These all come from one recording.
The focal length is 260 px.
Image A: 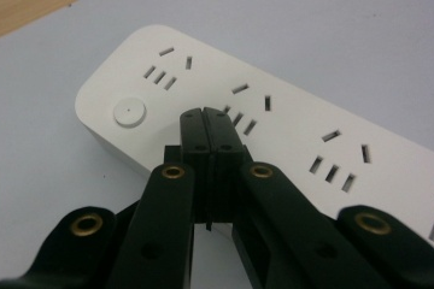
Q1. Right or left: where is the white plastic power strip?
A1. Right

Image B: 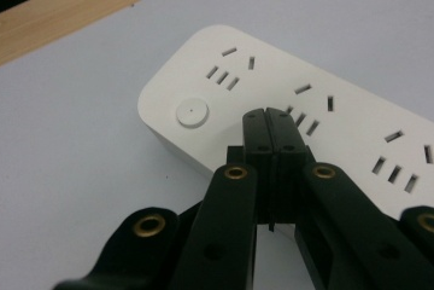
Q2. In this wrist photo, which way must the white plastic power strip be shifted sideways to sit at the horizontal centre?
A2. Left

